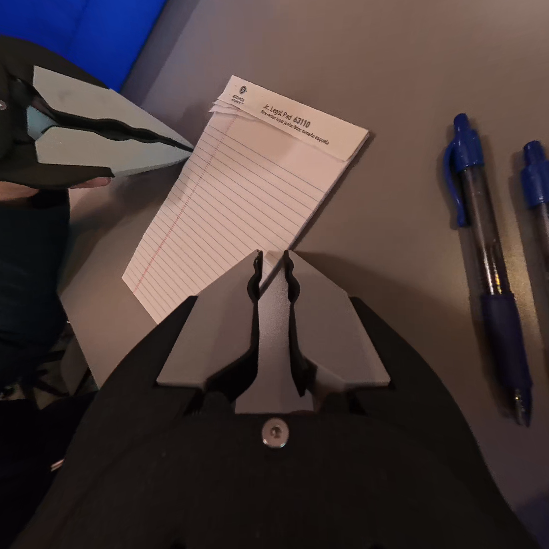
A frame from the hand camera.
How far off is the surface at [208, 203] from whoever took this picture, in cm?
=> About 19.1 centimetres
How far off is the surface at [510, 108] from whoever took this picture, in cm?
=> About 11.1 centimetres
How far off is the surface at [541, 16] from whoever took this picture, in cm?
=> About 10.8 centimetres
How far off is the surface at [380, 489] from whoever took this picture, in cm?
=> About 4.2 centimetres
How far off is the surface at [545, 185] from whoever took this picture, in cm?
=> About 9.6 centimetres
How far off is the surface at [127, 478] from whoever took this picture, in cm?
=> About 4.3 centimetres
